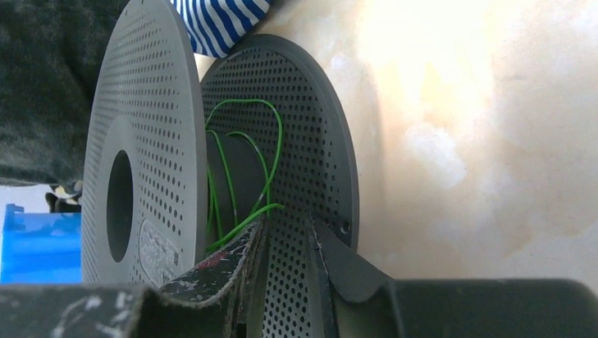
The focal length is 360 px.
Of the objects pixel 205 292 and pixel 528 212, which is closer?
pixel 205 292

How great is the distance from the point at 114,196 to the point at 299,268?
4.46 inches

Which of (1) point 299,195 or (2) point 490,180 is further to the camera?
(1) point 299,195

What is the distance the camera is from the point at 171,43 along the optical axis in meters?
0.124

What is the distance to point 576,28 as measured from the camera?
0.087 meters

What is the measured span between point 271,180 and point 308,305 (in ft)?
0.197

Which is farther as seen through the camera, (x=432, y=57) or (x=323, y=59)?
(x=323, y=59)

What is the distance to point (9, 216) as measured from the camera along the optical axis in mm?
406

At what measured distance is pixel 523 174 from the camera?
0.094 meters

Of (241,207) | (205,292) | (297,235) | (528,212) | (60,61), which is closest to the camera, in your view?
(205,292)

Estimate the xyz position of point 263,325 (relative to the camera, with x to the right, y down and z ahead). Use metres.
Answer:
(-0.017, 0.076, 0.171)

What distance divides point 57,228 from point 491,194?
451 mm

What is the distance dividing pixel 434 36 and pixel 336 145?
0.173 feet

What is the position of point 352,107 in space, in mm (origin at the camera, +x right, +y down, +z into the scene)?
(22, -25, 144)

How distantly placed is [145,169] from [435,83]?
0.111 m

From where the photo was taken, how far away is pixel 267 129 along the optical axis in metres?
0.180

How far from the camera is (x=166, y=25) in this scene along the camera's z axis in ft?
0.421

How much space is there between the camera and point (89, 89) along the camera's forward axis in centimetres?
37.4

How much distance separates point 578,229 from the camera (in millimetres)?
84

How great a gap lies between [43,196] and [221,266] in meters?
0.709

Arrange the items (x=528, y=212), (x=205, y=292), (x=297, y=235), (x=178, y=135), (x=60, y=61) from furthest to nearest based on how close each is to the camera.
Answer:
(x=60, y=61), (x=297, y=235), (x=178, y=135), (x=528, y=212), (x=205, y=292)

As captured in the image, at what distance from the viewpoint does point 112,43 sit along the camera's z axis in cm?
19.8

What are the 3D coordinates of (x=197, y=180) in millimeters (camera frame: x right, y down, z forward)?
(-29, 3, 102)
